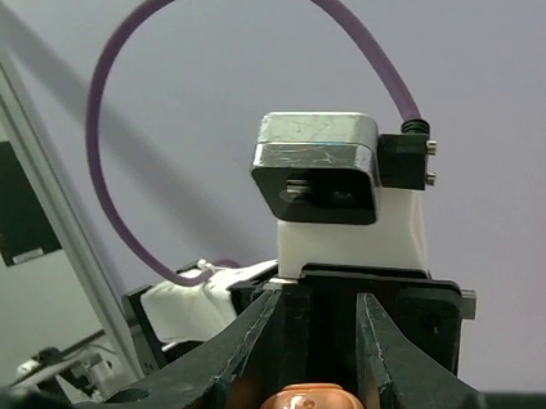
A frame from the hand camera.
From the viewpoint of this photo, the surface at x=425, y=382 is 7.7 cm away.
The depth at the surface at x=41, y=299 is 239.6 cm.
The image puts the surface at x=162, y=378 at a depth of 8.5 cm.
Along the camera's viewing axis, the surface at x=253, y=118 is 75.1 cm out.
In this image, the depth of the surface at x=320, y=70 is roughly 72.3 cm.
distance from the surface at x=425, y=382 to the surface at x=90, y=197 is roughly 83.4 cm
